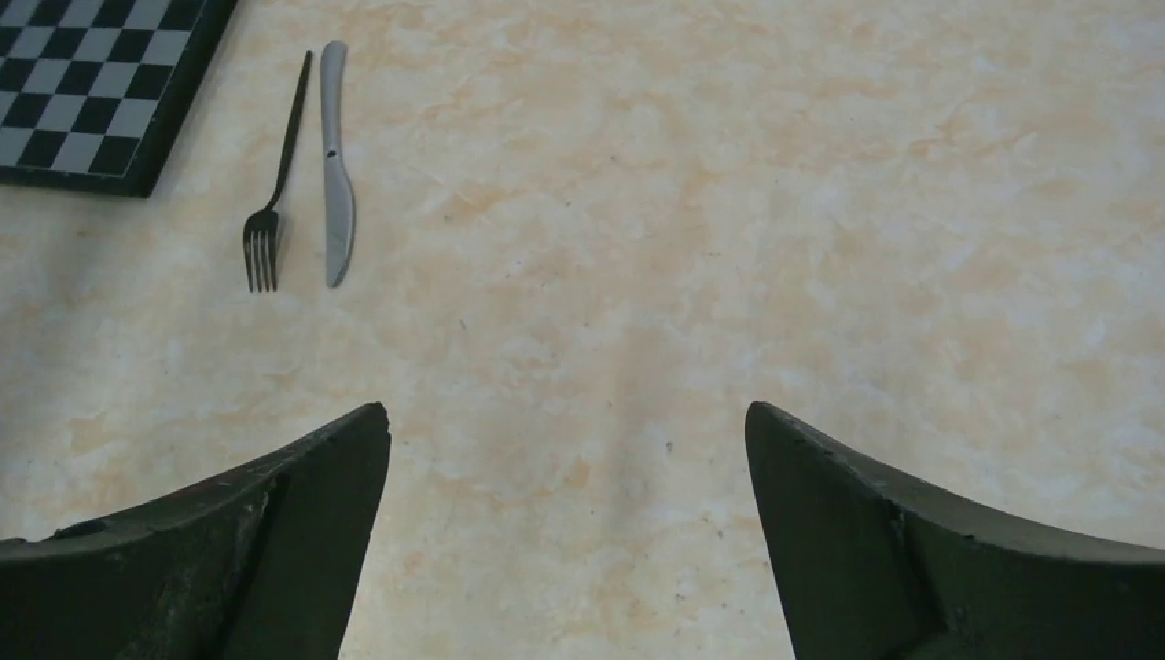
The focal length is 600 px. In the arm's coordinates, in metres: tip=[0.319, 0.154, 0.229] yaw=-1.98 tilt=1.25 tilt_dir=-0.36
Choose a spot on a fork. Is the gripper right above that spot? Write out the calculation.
Fork: pixel (260, 230)
Where the gripper would land: (631, 503)
Gap right in the image ≈ -0.261 m
Gap up in the image ≈ 0.191 m
Image right, in the arm's axes = (cos(yaw), sin(yaw)) = (cos(-1.98), sin(-1.98)) = (-0.398, -0.917)
Image up, in the arm's axes = (-sin(yaw), cos(yaw)) = (0.917, -0.398)
Move = gap right × image right + gap up × image up = -0.261 × (-0.398, -0.917) + 0.191 × (0.917, -0.398) = (0.279, 0.163) m
New position = tip + move = (0.319, 0.154) + (0.279, 0.163) = (0.598, 0.317) m
Distance to move = √(0.279² + 0.163²) = 0.323 m
Lined up (within 0.02 m)? 0.323 ≥ 0.02, so no
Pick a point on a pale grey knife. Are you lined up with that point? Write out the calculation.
Pale grey knife: pixel (337, 186)
Where the gripper would land: (631, 503)
Gap right in the image ≈ -0.214 m
Gap up in the image ≈ 0.233 m
Image right, in the arm's axes = (cos(yaw), sin(yaw)) = (cos(-1.98), sin(-1.98)) = (-0.398, -0.917)
Image up, in the arm's axes = (-sin(yaw), cos(yaw)) = (0.917, -0.398)
Move = gap right × image right + gap up × image up = -0.214 × (-0.398, -0.917) + 0.233 × (0.917, -0.398) = (0.299, 0.104) m
New position = tip + move = (0.319, 0.154) + (0.299, 0.104) = (0.618, 0.258) m
Distance to move = √(0.299² + 0.104²) = 0.317 m
Lined up (within 0.02 m)? 0.317 ≥ 0.02, so no
